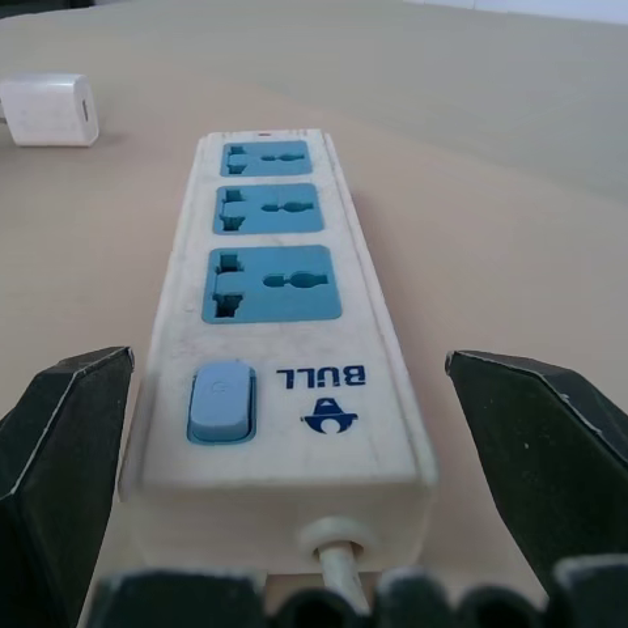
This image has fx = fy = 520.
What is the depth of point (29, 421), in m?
0.066
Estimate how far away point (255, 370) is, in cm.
10.3
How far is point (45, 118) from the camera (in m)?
0.288
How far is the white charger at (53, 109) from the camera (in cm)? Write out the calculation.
Physical span ≈ 5.0 cm
Opposite edges: (3, 109), (94, 109)
Span in pixels = 94 - 3 = 91 px
Depth = focal length * physical span / span in pixels = 520 * 5.0 / 91 = 28.6 cm
